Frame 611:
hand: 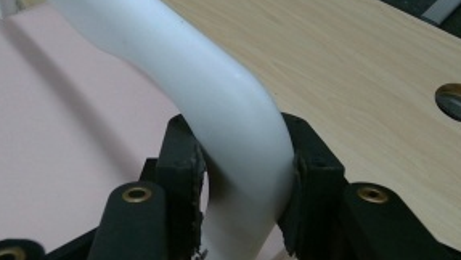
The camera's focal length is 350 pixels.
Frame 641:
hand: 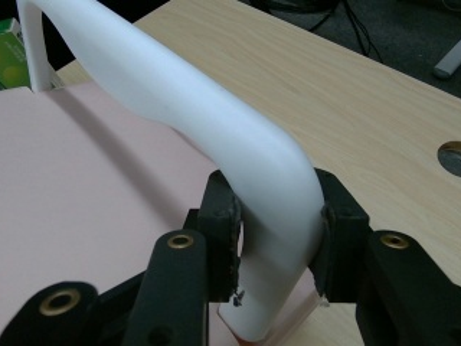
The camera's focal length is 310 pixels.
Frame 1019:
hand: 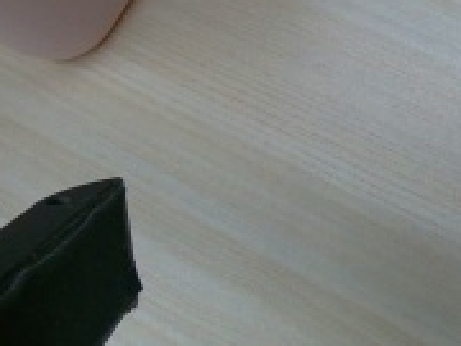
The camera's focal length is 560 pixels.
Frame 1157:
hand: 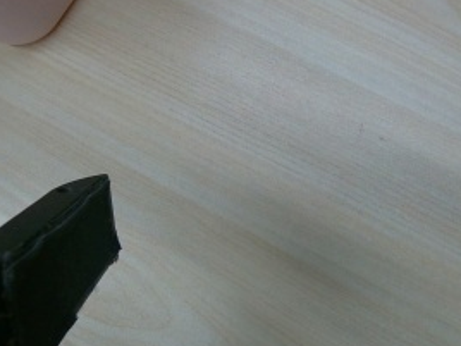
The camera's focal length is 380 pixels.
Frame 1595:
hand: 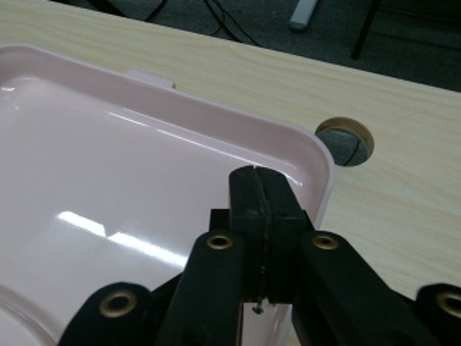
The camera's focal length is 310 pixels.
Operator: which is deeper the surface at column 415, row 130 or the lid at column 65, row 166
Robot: surface at column 415, row 130
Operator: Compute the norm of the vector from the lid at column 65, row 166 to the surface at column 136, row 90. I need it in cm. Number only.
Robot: 6.0
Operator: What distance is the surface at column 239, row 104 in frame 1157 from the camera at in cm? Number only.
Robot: 16.8
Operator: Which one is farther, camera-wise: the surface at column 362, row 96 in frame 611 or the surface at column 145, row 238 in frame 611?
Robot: surface at column 362, row 96 in frame 611
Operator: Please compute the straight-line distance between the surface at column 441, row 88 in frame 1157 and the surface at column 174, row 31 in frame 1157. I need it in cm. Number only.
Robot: 12.6
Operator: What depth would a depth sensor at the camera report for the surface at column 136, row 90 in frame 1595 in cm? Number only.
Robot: 18.0
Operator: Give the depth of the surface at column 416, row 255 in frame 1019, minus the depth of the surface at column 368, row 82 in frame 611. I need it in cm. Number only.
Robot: -21.9
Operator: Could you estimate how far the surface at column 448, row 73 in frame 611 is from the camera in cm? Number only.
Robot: 38.4
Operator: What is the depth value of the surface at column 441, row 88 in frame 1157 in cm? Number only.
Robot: 16.0
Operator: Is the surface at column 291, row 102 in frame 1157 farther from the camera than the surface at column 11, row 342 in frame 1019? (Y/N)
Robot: Y.
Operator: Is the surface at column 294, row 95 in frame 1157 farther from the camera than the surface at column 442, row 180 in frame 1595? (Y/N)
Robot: N.
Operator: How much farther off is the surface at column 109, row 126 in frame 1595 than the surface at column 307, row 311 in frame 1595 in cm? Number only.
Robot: 11.9
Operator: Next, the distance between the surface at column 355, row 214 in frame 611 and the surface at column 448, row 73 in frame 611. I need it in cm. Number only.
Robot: 38.6
